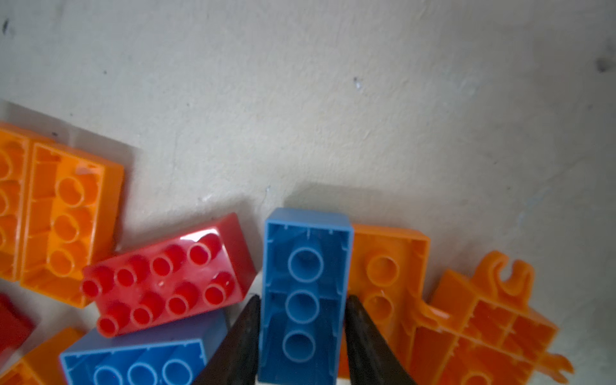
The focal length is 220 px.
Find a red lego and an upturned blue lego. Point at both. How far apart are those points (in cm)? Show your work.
Red lego: at (167, 277), depth ~ 8.7 cm
Upturned blue lego: at (305, 283), depth ~ 8.4 cm
Offset across the image ~ 5.5 cm
Depth offset = 8.7 - 8.4 = 0.3 cm
Total distance = sqrt(offset across the image**2 + depth offset**2) = sqrt(5.5**2 + 0.3**2) = 5.5 cm
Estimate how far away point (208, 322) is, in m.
0.10
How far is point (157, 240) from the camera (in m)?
0.11
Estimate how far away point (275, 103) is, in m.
0.10
